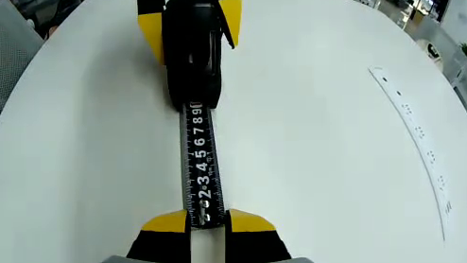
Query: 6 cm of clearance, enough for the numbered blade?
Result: Yep.
